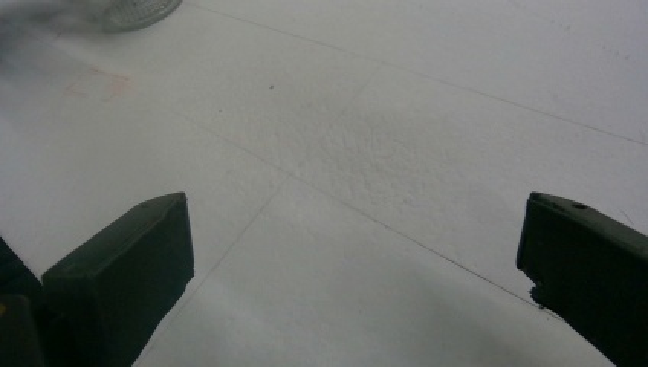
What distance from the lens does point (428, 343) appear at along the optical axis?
123 millimetres

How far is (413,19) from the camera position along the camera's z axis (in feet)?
0.73

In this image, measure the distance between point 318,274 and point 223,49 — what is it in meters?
0.17

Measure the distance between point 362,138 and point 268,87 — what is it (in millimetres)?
72

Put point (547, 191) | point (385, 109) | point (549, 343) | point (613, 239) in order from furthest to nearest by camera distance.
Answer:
point (385, 109) > point (547, 191) > point (549, 343) > point (613, 239)

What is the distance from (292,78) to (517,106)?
12.8 cm

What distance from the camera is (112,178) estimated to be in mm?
186

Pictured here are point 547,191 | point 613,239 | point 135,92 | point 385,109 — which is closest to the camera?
point 613,239

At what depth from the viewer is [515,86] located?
0.590ft

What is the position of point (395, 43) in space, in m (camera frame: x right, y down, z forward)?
(0.046, -0.089, 0.212)

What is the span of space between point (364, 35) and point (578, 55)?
124mm

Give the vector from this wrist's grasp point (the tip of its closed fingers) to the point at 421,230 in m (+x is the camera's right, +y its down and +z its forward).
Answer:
(0.034, 0.014, 0.033)

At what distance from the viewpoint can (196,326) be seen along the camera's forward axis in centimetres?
13.8

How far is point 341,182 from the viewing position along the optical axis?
16.3 cm

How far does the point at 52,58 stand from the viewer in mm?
259

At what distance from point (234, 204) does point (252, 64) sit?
4.08 inches

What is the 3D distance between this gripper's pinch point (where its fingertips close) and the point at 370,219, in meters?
0.04

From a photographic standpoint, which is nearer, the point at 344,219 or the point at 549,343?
the point at 549,343

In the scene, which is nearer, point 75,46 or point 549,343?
point 549,343

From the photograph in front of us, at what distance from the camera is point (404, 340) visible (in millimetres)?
125

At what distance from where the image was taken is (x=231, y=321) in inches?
5.40

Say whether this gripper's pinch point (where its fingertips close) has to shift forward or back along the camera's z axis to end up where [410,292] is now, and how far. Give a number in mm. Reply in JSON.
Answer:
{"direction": "forward", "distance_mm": 20}

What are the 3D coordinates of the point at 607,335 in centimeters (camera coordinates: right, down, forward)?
(5.8, 3.1, 6.7)

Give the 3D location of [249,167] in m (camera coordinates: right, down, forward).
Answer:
(-0.039, -0.008, 0.176)

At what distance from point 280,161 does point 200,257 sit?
6.1 centimetres

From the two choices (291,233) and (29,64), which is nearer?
(291,233)

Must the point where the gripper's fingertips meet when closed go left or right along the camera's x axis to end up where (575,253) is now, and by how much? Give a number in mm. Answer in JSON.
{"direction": "right", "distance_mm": 46}
